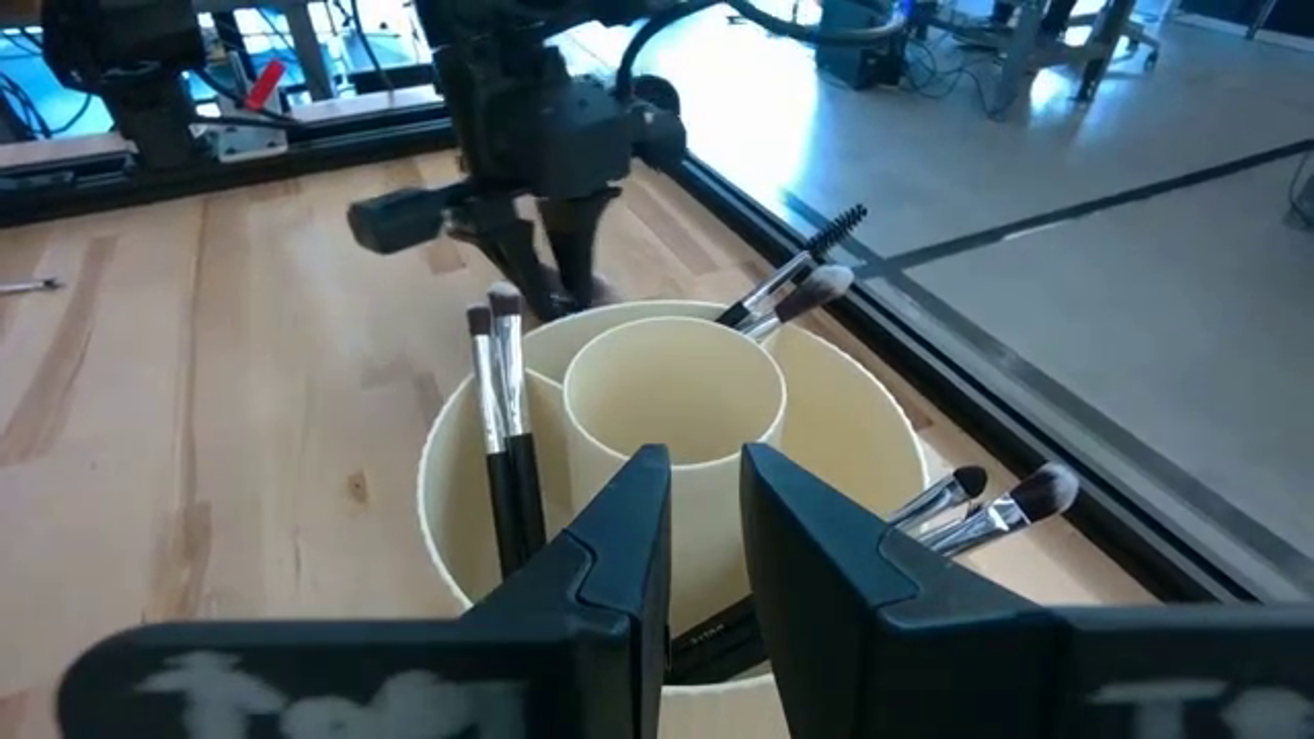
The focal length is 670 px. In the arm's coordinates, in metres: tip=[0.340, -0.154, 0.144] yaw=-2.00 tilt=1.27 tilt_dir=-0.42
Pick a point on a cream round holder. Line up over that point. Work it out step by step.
Cream round holder: at (658, 391)
Spot straight below the gripper: (708, 690)
Offset right in the image ≈ -0.011 m
Offset up in the image ≈ 0.097 m
Image right, in the arm's axes = (cos(yaw), sin(yaw)) = (cos(-2.00), sin(-2.00)) = (-0.416, -0.909)
Image up, in the arm's axes = (-sin(yaw), cos(yaw)) = (0.909, -0.416)
Move = offset right * image right + offset up * image up = -0.011 * (-0.416, -0.909) + 0.097 * (0.909, -0.416) = (0.093, -0.030) m
Target = tip + move = (0.340, -0.154) + (0.093, -0.030) = (0.433, -0.184) m
Distance to move = sqrt(0.093^2 + (-0.030)^2) = 0.098 m
Lined up already (within 0.02 m)? 0.098 >= 0.02, so no
